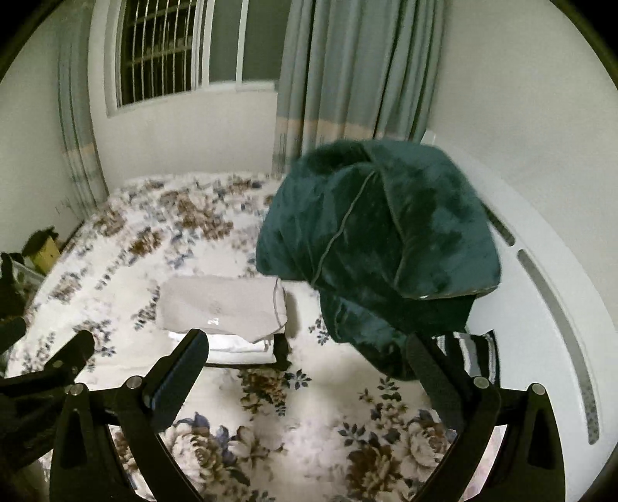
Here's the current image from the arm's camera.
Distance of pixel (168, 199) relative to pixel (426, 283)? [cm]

136.3 centimetres

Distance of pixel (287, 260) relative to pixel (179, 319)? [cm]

43.7 centimetres

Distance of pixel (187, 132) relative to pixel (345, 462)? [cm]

202.9 centimetres

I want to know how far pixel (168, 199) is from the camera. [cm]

116.7 centimetres

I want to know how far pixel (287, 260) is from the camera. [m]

0.865 metres

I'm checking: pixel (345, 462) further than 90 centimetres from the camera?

No

